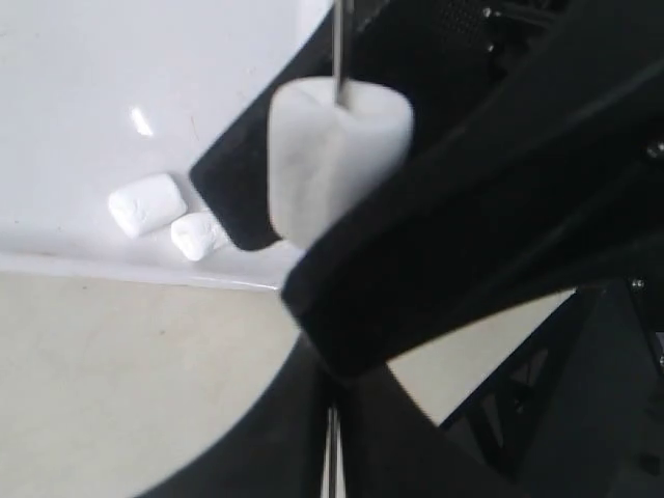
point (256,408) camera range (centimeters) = 8.1
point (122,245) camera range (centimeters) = 23.0
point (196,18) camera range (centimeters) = 26.4
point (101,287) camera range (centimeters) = 22.6
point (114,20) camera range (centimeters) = 24.2
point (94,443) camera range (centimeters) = 21.7
